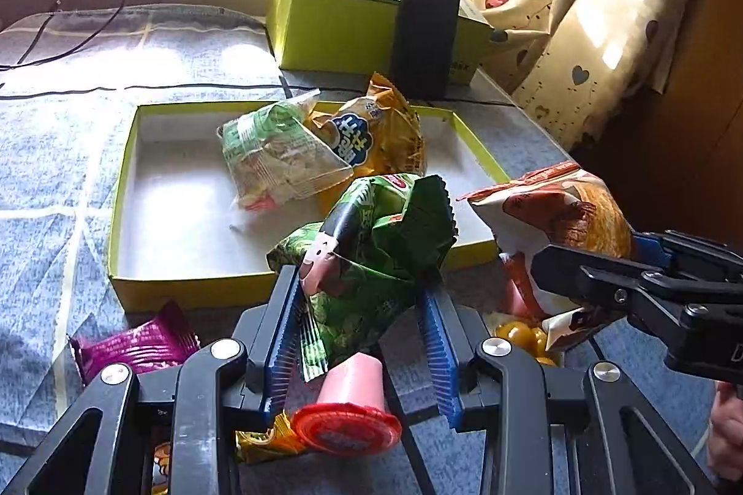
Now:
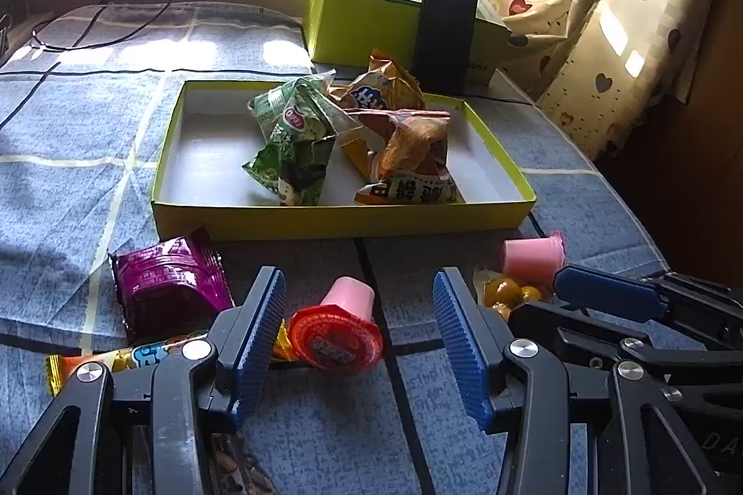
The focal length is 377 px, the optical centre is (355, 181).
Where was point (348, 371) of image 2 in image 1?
[363, 454]
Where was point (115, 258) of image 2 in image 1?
[77, 349]
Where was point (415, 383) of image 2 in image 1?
[432, 452]
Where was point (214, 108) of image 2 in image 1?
[173, 134]
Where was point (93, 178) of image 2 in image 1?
[42, 234]
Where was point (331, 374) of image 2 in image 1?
[342, 456]
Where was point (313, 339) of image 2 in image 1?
[322, 431]
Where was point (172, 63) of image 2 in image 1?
[124, 79]
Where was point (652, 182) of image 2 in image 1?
[629, 173]
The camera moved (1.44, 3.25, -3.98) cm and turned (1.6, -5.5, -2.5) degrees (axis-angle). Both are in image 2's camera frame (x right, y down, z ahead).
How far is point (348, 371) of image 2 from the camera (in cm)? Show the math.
Same point in image 1: (363, 454)
Lens distortion: too large to triangulate
Depth ≈ 17.6 cm
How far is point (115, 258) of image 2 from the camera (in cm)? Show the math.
Same point in image 1: (77, 349)
Lens distortion: too large to triangulate
Depth ≈ 17.5 cm
